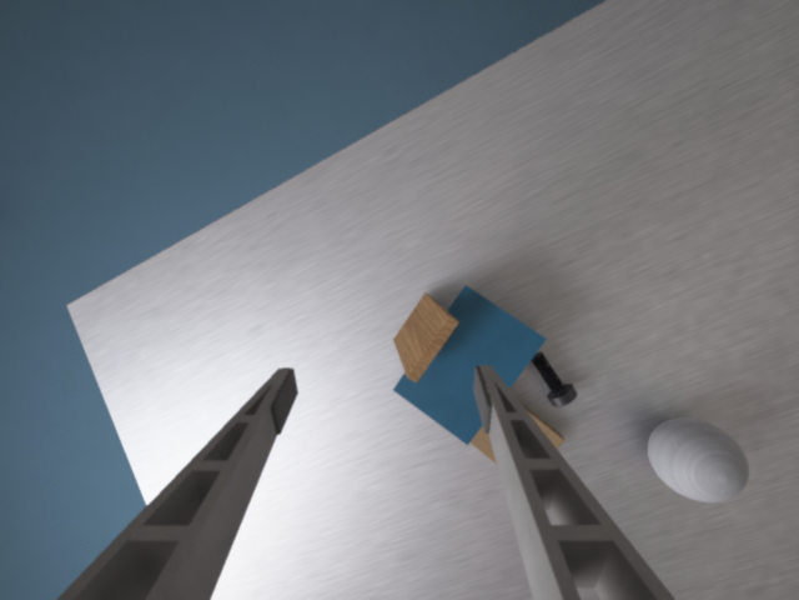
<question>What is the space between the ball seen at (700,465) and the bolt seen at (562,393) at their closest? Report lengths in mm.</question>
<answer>59</answer>
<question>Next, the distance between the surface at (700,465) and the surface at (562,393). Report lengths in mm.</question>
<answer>93</answer>
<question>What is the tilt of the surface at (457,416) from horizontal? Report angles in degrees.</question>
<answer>0</answer>
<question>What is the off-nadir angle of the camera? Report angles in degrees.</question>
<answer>10</answer>
